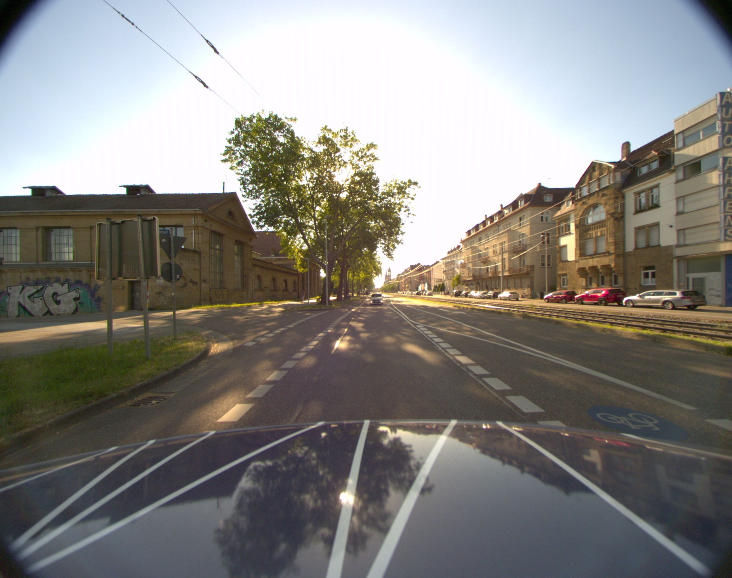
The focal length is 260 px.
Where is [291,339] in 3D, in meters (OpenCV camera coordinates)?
(-2.56, 1.61, 8.67)

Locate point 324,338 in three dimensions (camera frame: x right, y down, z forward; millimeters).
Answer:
(-1467, 1613, 8835)

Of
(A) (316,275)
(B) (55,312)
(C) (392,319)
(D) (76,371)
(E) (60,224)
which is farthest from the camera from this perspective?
(A) (316,275)

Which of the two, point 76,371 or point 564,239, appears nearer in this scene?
point 76,371

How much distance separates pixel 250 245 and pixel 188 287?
1089 cm

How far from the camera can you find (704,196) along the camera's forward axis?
20435mm

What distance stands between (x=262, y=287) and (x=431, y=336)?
29888 millimetres

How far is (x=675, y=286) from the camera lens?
22390 millimetres

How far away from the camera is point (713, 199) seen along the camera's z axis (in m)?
19.9

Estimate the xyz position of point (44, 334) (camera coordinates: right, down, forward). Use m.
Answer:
(-10.31, 1.35, 8.22)

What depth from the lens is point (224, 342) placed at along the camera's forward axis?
27.2ft

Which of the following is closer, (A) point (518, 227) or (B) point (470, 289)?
(A) point (518, 227)

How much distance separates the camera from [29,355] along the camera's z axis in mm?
5995

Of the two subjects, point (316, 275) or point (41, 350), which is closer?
point (41, 350)

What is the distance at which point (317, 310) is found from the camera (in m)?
20.1

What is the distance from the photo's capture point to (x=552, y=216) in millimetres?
42586

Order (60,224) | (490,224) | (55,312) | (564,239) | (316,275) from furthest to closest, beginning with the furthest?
1. (316,275)
2. (490,224)
3. (564,239)
4. (60,224)
5. (55,312)

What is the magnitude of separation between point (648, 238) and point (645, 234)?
553mm

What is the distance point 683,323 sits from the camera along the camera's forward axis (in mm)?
12094

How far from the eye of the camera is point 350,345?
7.62 metres

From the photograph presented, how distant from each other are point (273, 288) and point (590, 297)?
126 ft

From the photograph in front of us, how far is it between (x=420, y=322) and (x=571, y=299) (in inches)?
1038

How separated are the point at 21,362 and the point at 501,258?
187 feet
